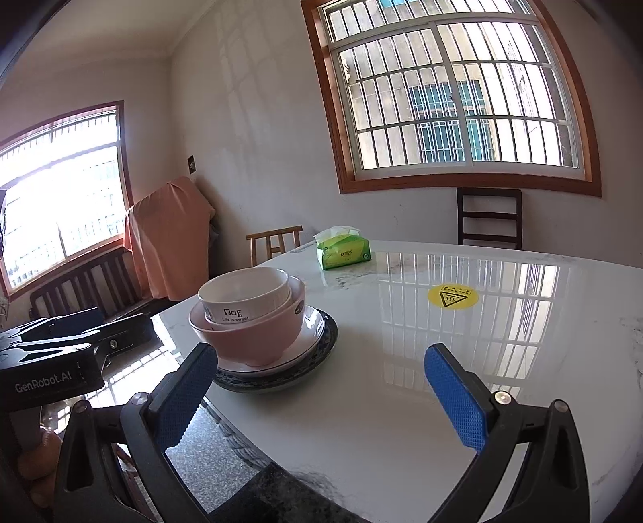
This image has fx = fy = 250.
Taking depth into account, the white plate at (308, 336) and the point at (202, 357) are 23.6 cm apart.
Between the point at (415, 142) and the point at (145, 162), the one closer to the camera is the point at (415, 142).
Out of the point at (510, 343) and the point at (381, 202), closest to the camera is the point at (510, 343).
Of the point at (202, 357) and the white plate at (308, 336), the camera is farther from the white plate at (308, 336).
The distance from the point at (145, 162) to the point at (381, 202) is 271.9 cm.
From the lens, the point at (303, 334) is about 33.0 cm away.
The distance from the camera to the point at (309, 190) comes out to 155.9 cm.
